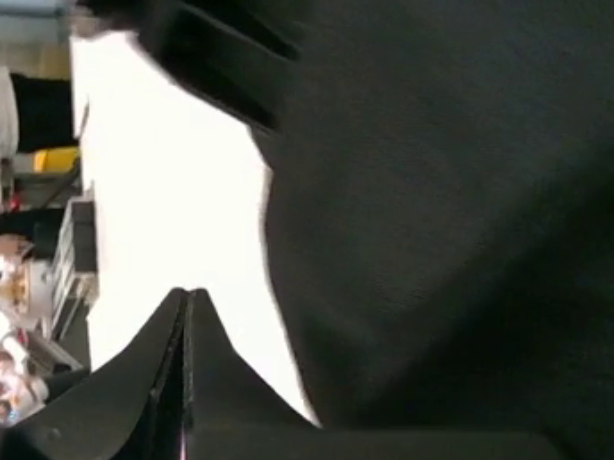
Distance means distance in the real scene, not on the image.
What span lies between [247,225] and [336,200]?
20.7 centimetres

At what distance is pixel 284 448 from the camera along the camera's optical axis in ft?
0.109

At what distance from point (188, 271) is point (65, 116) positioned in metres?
2.391

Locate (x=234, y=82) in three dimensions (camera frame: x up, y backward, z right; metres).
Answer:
(0.043, -0.202, -0.021)

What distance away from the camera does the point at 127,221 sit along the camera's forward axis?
0.612 meters

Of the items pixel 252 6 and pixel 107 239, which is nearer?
pixel 252 6

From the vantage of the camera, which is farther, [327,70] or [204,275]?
[204,275]

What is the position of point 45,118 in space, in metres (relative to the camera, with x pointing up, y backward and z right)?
(0.427, -2.569, -1.000)

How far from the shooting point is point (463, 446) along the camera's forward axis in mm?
34

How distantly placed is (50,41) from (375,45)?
442.7cm

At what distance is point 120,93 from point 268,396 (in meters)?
0.589

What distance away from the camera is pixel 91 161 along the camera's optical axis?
32.42 inches

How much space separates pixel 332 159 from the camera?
0.133 m

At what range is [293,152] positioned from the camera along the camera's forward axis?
143 millimetres

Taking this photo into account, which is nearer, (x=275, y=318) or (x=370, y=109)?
(x=370, y=109)

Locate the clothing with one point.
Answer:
[538, 107]

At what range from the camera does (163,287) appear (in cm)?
49.4

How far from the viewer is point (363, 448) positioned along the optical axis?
0.034 meters
